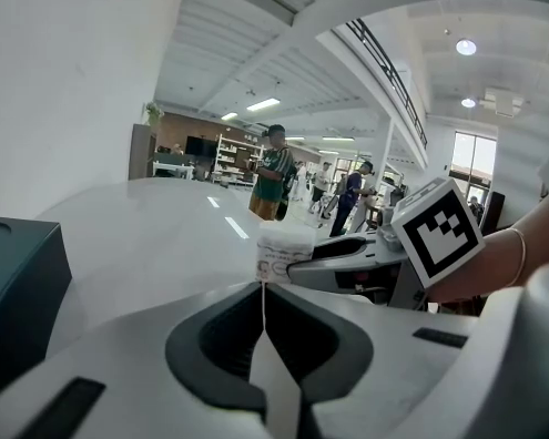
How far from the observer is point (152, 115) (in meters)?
1.11

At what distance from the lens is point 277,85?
2824mm

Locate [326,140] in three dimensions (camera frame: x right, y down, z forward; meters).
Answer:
(1.466, -2.161, 4.227)

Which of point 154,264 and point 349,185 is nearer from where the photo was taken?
point 154,264

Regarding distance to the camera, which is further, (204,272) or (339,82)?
(339,82)

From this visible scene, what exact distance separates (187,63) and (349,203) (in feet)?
13.18

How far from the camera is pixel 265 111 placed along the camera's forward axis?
4090mm

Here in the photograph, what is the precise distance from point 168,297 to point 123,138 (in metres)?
1.06

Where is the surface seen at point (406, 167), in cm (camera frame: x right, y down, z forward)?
(471.3, -171.3, 496.9)

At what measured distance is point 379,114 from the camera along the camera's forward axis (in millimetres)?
2544

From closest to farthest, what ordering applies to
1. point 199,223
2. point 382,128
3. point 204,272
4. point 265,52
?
point 204,272, point 199,223, point 265,52, point 382,128

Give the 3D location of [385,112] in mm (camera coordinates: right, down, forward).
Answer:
(2042, -1870, 2380)

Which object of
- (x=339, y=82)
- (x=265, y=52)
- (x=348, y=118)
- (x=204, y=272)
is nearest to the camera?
(x=204, y=272)

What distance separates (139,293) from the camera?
14.8cm

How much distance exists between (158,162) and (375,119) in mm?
5239

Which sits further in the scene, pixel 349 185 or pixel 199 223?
pixel 349 185

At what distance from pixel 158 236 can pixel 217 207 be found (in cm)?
25.1

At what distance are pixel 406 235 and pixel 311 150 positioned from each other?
4993 mm

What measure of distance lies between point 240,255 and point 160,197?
36.1 cm

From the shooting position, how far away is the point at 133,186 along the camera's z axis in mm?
483

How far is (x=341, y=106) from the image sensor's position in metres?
3.00

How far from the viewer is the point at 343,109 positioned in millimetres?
2983

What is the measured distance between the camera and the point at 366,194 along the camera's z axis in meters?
2.81
